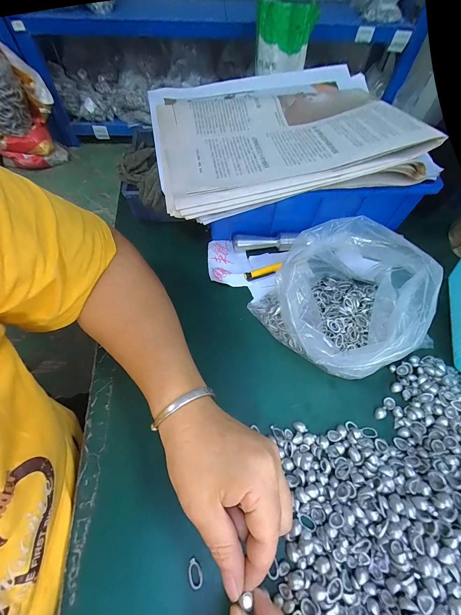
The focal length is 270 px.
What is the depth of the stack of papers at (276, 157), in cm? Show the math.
Edge pixels: (159, 174), (446, 135)
Actual size: about 35.4 cm
Size in pixels = sqrt((446 - 159)^2 + (174 - 135)^2) = 290 px
Depth = focal length * actual size / size in pixels = 270 * 35.4 / 290 = 33.0 cm
